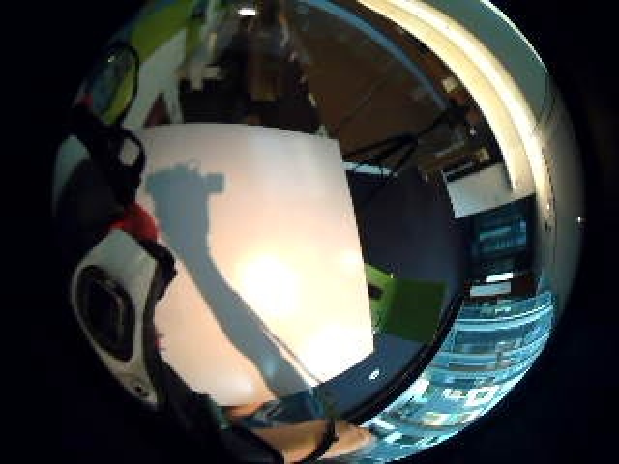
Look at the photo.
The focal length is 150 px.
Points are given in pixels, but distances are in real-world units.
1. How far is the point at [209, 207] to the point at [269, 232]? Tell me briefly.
15.1 centimetres or so.
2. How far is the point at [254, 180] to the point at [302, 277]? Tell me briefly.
27.3 centimetres or so.
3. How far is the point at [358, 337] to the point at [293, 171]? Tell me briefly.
57.2 centimetres or so.
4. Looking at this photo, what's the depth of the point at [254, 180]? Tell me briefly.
That's 34.2 centimetres.
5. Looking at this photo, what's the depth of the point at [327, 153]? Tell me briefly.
47.2 centimetres from the camera.
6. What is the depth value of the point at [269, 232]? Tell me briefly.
The depth is 34.0 centimetres.
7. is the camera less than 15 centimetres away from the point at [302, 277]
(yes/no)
No
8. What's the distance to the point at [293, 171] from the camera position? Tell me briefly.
Estimated at 39.8 centimetres.
